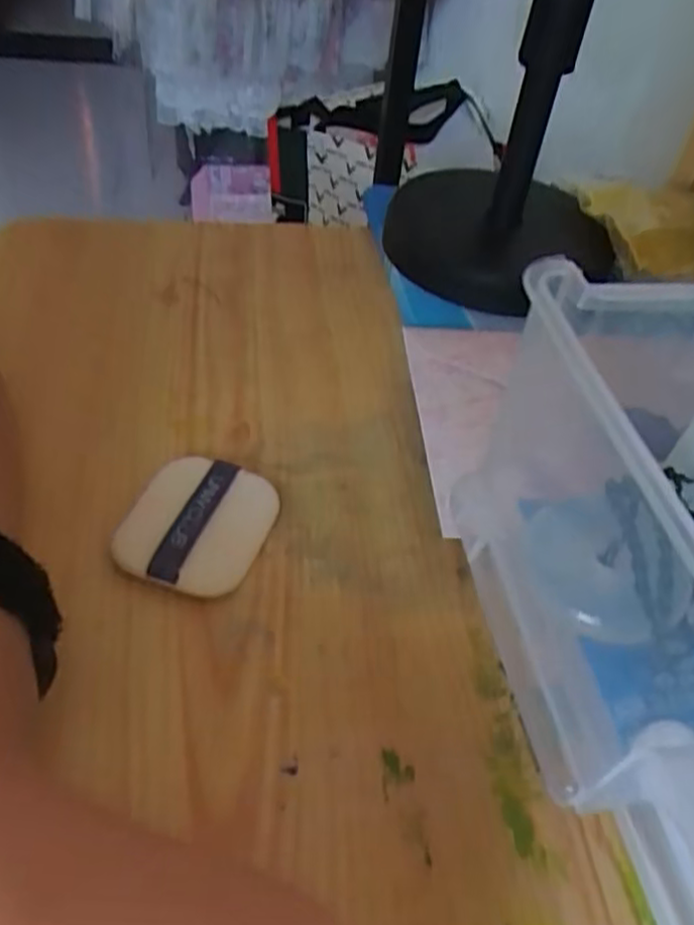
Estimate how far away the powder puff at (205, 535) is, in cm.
22.6
